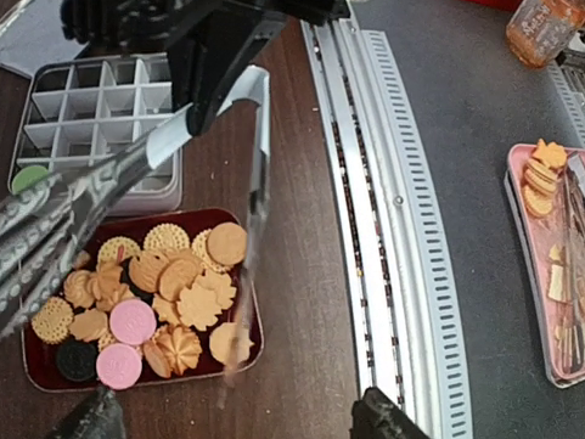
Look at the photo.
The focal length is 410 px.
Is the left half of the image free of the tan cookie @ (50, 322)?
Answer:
no
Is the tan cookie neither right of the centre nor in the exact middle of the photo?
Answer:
yes
